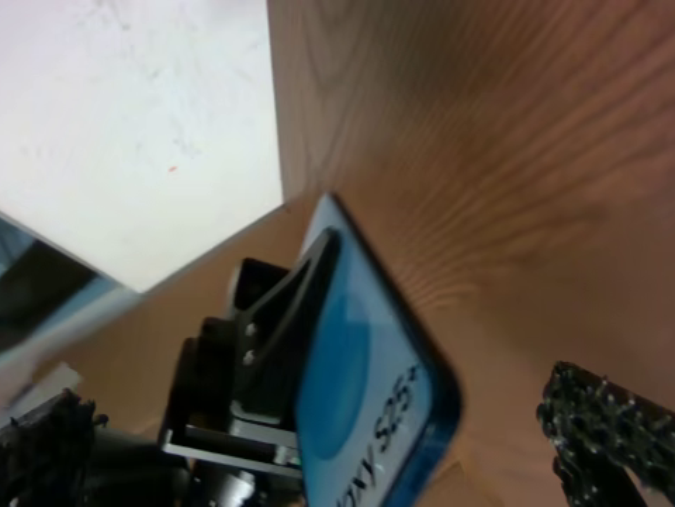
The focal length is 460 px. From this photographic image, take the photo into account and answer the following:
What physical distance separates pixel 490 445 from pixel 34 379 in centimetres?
77.4

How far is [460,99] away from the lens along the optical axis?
0.970 feet

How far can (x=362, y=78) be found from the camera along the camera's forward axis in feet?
1.246

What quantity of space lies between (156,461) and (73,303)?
27.23 inches

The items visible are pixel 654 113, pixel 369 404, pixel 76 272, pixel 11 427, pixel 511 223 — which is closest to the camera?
pixel 11 427

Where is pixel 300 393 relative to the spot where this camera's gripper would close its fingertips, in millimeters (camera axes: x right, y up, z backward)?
(-7, -22, -89)

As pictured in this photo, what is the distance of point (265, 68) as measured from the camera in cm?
53.5

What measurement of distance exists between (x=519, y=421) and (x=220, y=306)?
0.568 m

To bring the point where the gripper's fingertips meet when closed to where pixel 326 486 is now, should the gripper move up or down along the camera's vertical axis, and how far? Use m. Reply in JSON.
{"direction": "down", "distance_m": 0.037}

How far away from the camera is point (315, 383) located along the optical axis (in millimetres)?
171

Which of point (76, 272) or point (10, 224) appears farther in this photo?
point (76, 272)

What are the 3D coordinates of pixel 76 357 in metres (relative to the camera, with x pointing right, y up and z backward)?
(-0.486, -0.193, -0.809)

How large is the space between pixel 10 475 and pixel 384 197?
44.4cm

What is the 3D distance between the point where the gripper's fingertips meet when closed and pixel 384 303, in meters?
0.048

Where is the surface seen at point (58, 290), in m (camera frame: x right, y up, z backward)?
(-0.475, -0.064, -0.735)

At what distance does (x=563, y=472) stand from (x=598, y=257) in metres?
0.217

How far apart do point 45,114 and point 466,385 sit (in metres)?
0.572

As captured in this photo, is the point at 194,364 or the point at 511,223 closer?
the point at 194,364

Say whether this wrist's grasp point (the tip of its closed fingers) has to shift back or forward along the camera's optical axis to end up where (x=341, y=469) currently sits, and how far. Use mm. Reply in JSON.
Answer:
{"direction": "forward", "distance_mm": 39}

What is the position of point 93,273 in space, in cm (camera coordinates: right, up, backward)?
(-41.7, -3.5, -74.5)

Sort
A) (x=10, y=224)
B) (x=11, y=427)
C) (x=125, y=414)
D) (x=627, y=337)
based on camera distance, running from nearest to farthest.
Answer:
(x=11, y=427) → (x=627, y=337) → (x=10, y=224) → (x=125, y=414)

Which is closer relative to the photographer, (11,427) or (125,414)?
(11,427)

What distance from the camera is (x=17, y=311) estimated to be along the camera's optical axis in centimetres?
71.5

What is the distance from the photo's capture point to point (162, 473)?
233 millimetres

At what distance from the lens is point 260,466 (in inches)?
7.46

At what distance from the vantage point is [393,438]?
11.1cm

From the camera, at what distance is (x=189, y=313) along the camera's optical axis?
2.849ft
